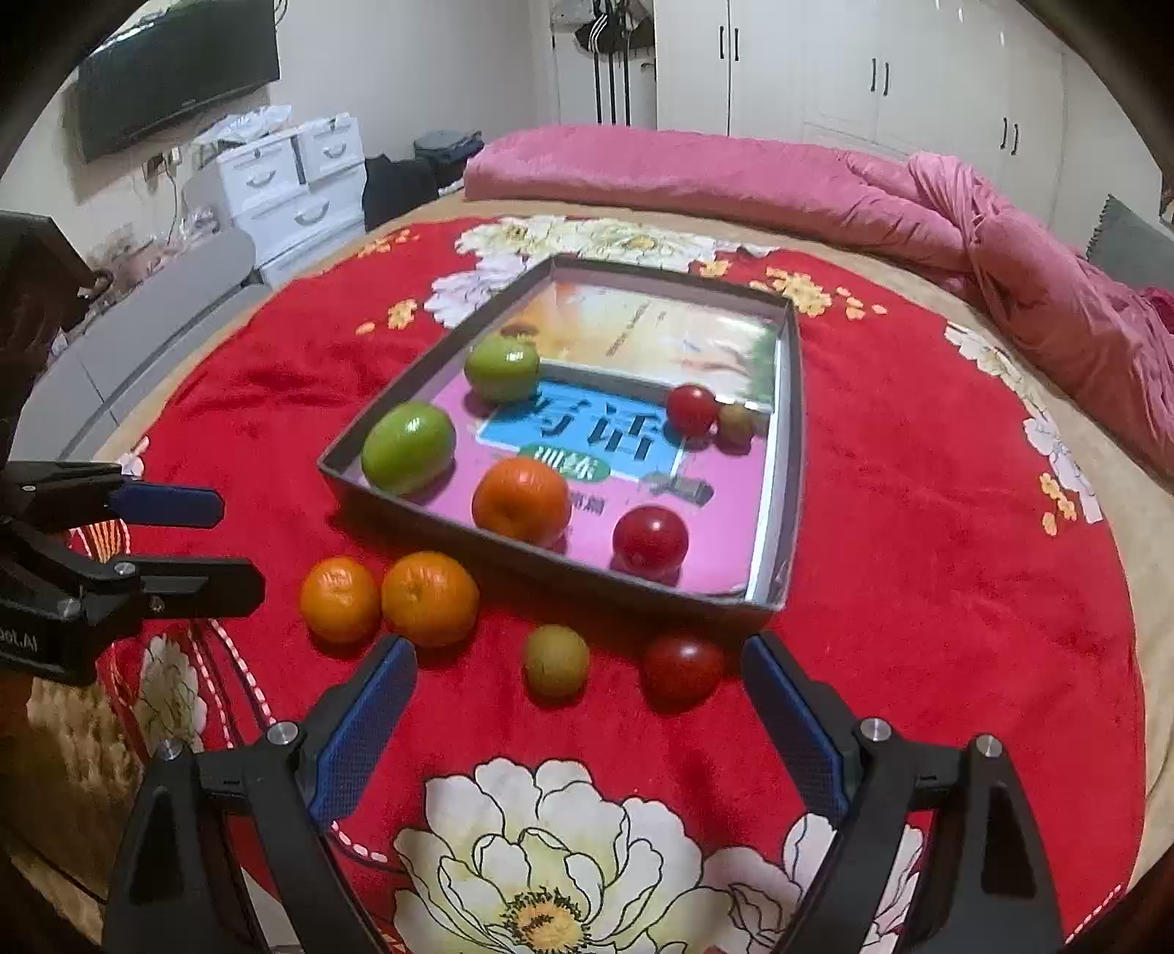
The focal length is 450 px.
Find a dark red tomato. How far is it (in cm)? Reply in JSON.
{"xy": [650, 538], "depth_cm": 17.6}
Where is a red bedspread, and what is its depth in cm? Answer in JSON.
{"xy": [960, 597], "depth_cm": 17.2}
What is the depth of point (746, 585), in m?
0.18
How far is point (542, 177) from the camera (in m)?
0.63
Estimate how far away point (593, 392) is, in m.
0.28
